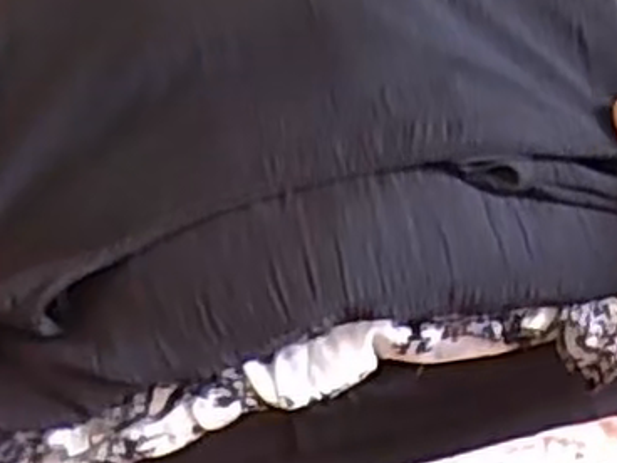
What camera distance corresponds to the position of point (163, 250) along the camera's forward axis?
36.4cm

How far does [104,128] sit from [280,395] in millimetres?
108

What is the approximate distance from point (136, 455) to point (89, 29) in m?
0.146

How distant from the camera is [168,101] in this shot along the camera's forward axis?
0.393 metres

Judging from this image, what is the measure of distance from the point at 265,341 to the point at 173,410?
1.95 inches

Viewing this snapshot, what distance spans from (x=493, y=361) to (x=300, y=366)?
6.6cm

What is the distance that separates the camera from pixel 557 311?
0.363 meters

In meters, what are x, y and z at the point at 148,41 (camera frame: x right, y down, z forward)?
(-0.053, -0.065, 0.401)

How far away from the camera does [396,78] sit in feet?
1.242

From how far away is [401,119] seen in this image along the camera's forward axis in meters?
0.371

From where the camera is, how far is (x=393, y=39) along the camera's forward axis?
38.4 centimetres

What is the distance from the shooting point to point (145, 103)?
1.295 ft

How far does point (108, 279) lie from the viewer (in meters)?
0.374

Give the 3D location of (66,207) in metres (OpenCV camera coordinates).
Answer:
(-0.081, -0.008, 0.405)

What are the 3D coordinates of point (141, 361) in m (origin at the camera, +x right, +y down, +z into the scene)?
(-0.049, 0.039, 0.359)

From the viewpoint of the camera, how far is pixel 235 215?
361mm
